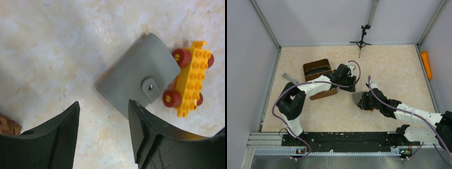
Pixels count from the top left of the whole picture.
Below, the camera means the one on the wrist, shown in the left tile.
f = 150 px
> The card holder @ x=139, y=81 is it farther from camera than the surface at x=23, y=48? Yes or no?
yes
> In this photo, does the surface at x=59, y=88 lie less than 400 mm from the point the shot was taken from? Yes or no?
yes
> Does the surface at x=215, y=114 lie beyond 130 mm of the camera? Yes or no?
yes
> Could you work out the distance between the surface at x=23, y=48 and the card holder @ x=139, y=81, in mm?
144 mm
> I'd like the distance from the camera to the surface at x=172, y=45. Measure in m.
0.232 m
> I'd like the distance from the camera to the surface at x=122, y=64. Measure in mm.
204 mm
